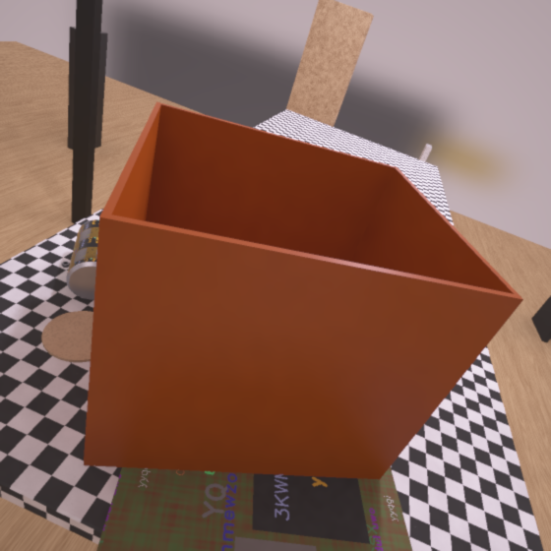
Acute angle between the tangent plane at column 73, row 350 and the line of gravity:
90 deg
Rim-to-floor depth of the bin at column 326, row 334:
26.9 cm
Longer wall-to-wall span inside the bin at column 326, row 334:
31.1 cm
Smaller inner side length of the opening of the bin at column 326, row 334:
27.8 cm
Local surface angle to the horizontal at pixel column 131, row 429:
90 deg
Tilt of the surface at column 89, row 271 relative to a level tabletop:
88 deg
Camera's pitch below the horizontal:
32 deg
